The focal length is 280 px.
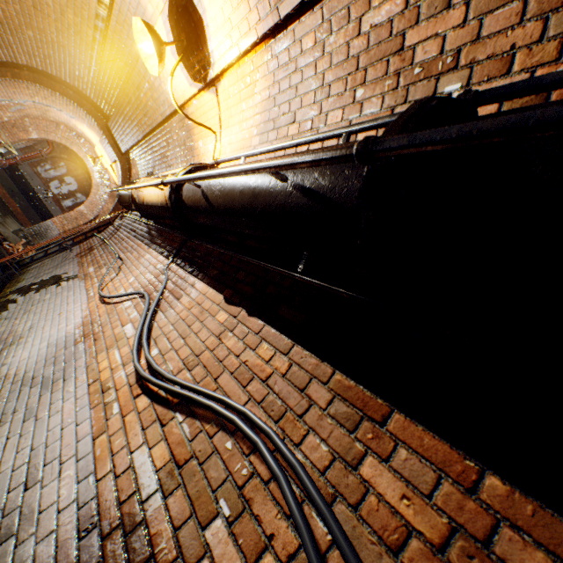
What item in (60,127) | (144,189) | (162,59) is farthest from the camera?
(60,127)

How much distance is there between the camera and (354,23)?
1.75 metres

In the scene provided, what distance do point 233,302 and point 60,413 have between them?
4.74 feet

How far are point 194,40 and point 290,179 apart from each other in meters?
2.95

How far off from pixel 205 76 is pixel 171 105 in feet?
4.47

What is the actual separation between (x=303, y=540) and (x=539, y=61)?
76.7 inches

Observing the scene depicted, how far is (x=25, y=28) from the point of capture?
5.30 metres

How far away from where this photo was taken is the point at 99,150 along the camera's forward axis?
11508 millimetres

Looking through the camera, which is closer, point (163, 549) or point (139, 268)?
point (163, 549)

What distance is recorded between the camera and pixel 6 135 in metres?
11.4

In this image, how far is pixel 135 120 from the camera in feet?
19.4

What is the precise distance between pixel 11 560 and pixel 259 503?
1182 millimetres

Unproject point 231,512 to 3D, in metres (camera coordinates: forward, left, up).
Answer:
(1.10, 0.20, -0.91)

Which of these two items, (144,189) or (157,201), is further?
(144,189)

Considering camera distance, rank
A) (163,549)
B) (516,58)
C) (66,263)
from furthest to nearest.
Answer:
1. (66,263)
2. (516,58)
3. (163,549)

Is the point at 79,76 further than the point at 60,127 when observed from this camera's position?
No

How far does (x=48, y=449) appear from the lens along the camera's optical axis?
1.75m

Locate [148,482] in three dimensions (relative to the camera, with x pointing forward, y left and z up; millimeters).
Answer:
(1338, 633, -955)

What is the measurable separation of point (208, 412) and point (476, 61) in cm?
216

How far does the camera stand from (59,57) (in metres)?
6.12

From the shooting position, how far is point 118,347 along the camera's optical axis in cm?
249

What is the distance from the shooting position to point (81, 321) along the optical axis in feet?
10.9

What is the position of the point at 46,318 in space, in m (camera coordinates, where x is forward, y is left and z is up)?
(3.81, 3.18, -0.51)
